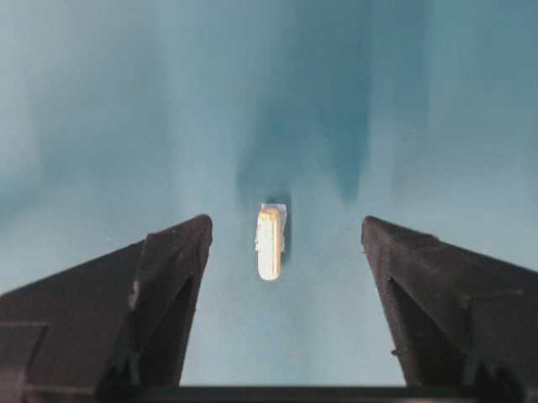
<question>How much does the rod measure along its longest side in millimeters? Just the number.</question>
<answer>23</answer>
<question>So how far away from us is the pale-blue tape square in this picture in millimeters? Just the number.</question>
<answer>156</answer>
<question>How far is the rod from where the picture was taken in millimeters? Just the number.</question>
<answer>158</answer>
